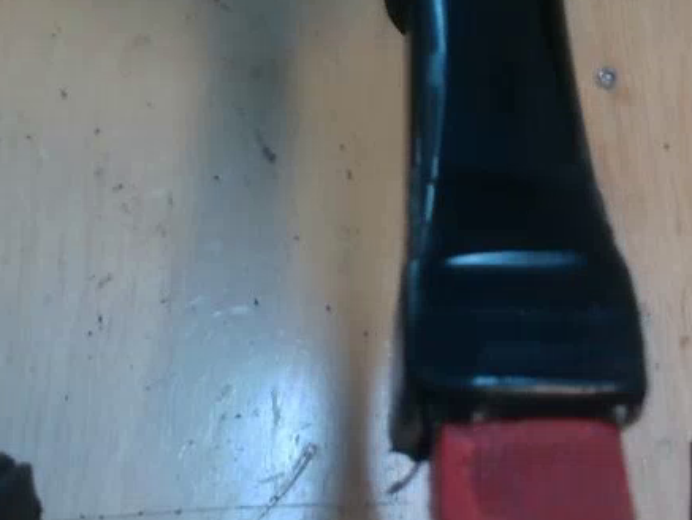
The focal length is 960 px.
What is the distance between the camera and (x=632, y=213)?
268 mm

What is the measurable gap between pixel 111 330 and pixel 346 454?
0.223 ft

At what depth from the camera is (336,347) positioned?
0.249m

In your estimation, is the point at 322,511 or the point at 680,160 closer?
the point at 322,511

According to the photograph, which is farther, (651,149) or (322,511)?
(651,149)

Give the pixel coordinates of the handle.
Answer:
(507, 154)

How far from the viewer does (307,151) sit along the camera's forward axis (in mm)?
268

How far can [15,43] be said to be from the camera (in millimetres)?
272

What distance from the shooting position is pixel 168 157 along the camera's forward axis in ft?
0.866

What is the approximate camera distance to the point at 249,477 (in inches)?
9.34

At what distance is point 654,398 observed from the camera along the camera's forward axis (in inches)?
9.87

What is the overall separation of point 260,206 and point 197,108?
34 millimetres

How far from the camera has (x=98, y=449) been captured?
0.777 ft

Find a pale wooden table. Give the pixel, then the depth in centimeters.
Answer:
(87,202), 25.8 centimeters

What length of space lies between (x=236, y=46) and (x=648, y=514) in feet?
0.551

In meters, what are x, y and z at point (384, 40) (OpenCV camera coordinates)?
(0.011, -0.063, 0.281)

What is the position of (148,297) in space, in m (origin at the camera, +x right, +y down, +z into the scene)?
(-0.052, 0.010, 0.251)
